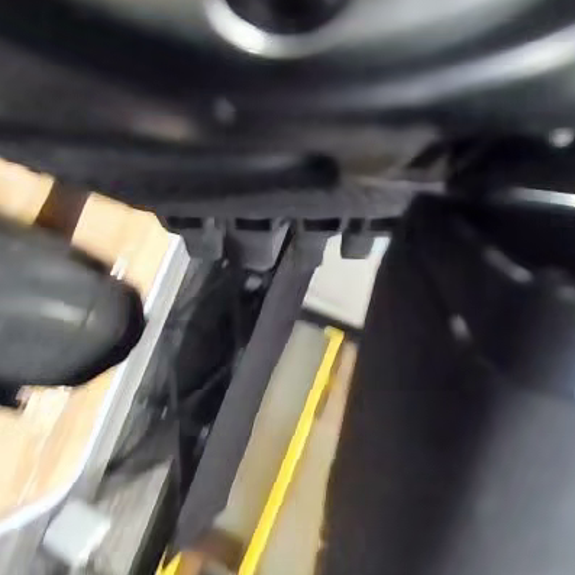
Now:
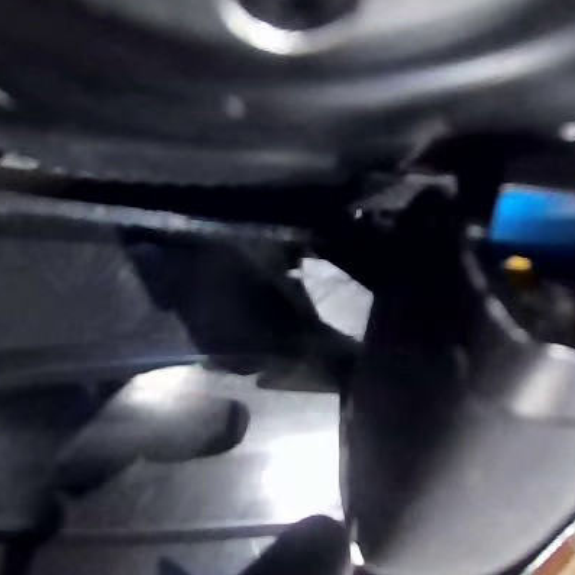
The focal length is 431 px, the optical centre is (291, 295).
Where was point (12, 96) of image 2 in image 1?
on the gripper
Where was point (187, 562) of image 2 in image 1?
out of view
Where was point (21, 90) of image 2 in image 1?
on the gripper
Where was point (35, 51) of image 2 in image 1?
on the gripper
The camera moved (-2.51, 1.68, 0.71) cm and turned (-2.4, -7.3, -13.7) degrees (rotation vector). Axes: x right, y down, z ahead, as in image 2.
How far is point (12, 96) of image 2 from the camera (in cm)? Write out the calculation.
Same point in image 1: it moves with the camera, so can't triangulate
Depth ~ 4.9 cm
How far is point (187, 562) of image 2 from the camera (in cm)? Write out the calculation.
Same point in image 1: out of view, so can't triangulate
Depth ~ 12.3 cm
